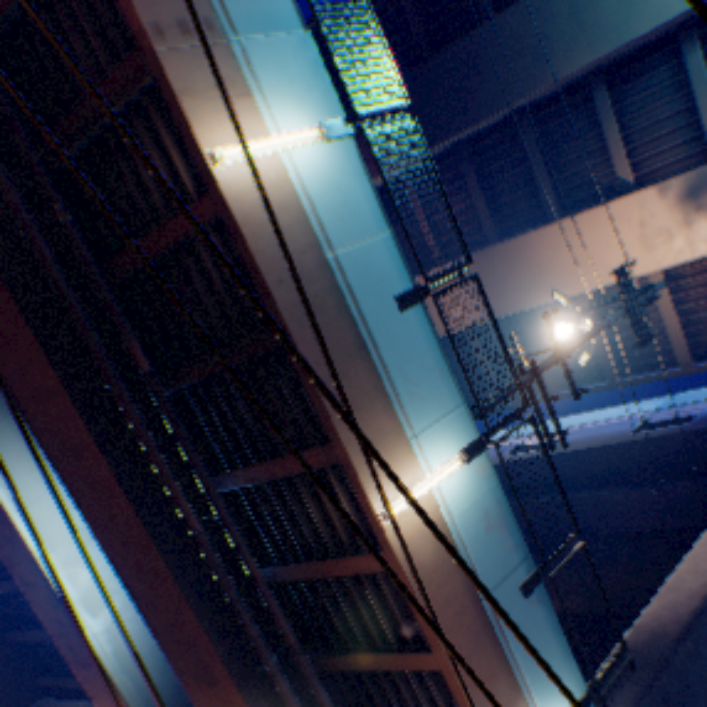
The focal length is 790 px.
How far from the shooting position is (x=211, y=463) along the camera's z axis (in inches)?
528

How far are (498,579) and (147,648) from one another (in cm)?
917

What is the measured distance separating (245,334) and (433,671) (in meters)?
5.93

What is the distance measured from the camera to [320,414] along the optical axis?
35.8 feet

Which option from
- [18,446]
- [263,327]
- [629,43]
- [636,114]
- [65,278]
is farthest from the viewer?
[636,114]

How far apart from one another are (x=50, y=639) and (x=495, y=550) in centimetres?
1723

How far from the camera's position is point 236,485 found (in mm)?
12770

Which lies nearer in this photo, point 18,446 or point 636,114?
point 18,446

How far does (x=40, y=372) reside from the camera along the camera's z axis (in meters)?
12.7

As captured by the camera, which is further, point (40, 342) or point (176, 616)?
point (176, 616)

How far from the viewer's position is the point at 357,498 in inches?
451

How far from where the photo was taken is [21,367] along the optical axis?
43.1 feet

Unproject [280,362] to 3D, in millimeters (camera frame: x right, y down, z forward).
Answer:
(-983, 194, 11630)

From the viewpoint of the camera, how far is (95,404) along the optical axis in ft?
41.1

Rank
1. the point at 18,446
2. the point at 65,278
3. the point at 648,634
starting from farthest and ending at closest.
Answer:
the point at 18,446
the point at 648,634
the point at 65,278

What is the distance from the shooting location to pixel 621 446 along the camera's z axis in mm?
24773

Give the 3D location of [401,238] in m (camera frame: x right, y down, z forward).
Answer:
(1.86, -3.88, 29.38)

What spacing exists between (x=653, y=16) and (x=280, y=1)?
453 inches

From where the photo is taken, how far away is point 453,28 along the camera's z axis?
2527cm

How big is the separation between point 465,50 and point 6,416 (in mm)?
15305

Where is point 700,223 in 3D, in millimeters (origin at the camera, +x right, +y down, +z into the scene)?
(8901, -3254, 20148)

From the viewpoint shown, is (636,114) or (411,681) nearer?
(411,681)

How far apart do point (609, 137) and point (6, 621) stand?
23.7 m
